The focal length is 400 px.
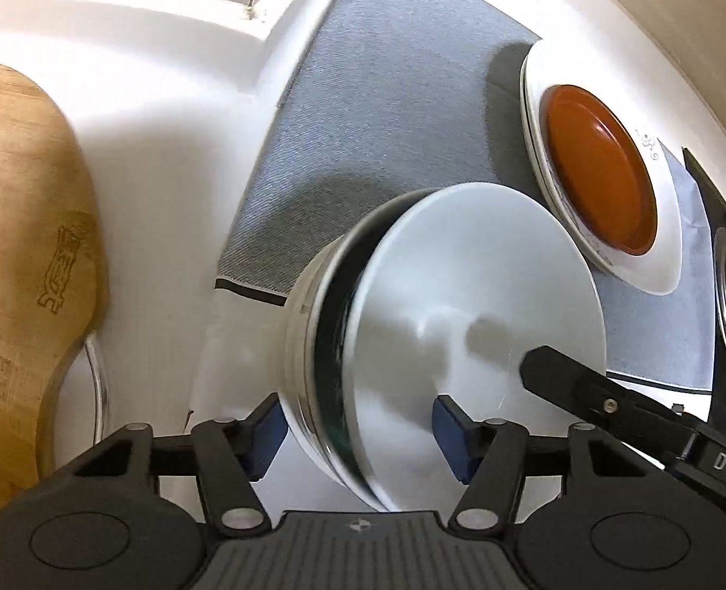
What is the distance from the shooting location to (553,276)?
143 mm

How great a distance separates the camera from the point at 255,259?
7.37 inches

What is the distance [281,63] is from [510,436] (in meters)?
0.22

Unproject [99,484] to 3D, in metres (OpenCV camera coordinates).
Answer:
(-0.053, 0.037, 0.061)

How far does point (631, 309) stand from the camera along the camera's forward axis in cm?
28.9

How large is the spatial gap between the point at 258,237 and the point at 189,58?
0.358 feet

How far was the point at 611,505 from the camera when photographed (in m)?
0.06

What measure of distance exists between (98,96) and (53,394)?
0.16m

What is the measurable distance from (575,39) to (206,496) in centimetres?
51.3

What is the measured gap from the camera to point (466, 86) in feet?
0.82

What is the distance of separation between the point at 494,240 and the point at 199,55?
173mm

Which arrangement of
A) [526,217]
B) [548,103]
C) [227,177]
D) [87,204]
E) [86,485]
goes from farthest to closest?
[548,103] → [227,177] → [87,204] → [526,217] → [86,485]

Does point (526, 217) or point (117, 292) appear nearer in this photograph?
point (526, 217)

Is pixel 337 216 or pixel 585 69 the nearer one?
pixel 337 216

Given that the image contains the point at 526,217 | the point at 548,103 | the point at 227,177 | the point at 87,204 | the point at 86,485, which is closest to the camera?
the point at 86,485

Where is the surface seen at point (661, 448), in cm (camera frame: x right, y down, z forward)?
(11.4, 5.6, 11.3)

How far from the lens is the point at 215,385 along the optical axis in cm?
17.4

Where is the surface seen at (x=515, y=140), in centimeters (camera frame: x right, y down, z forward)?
(10.8, -11.1, 25.8)

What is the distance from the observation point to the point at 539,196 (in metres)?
0.26

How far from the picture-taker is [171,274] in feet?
0.57

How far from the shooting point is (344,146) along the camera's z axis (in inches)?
8.26

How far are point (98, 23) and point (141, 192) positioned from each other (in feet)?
0.35
